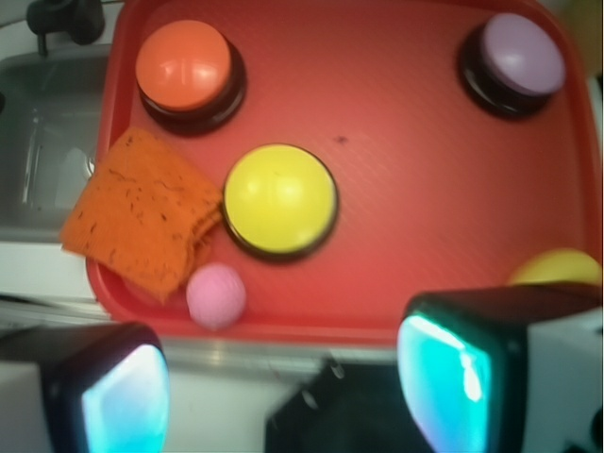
- Give me the direct distance from the point at (586,266) to the point at (297,435). Measure in cm.
- 23.1 centimeters
- What's the straight distance from the point at (171,153) over to the point at (287,115)? Measure in cm.
- 9.1 centimeters
- How much is the distance from the point at (431,119) to the point at (235,342)? Measure in cm.
- 22.4 centimeters
- Is the point at (235,342) further away from the camera than the point at (297,435)?
- yes
